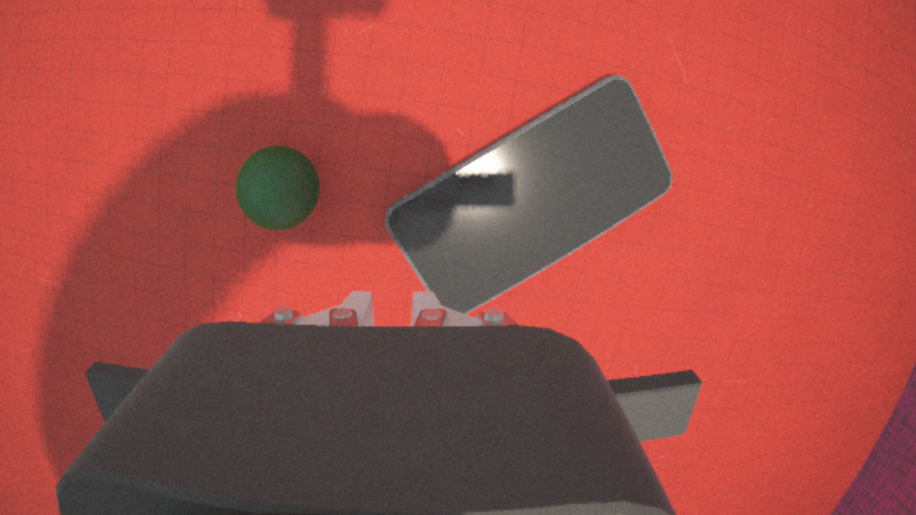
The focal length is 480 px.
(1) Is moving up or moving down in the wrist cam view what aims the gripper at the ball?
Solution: Up.
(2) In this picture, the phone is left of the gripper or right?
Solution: Right.
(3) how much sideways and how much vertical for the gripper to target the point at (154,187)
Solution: Left: 14.1 cm, then up: 1.2 cm.
